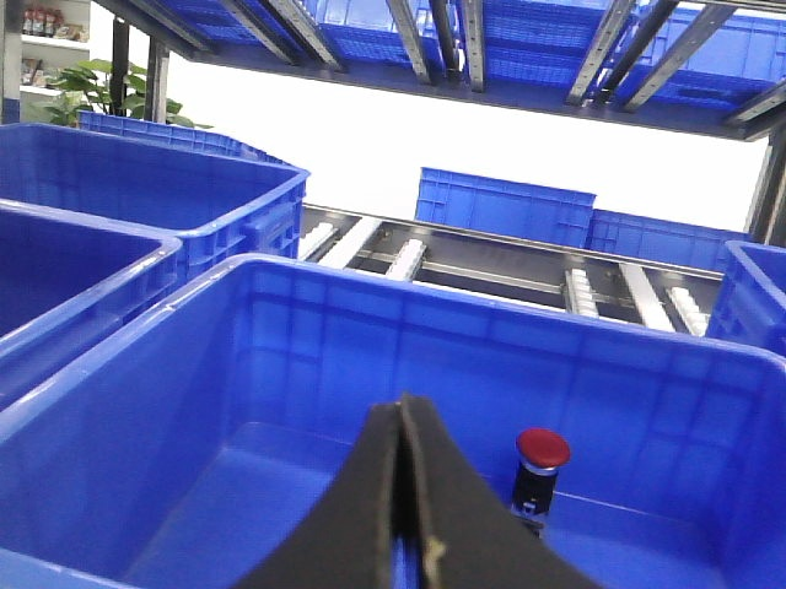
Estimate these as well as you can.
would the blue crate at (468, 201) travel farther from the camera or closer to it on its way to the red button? Closer.
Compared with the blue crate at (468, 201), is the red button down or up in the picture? Down.
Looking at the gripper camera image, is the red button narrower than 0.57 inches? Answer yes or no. No.
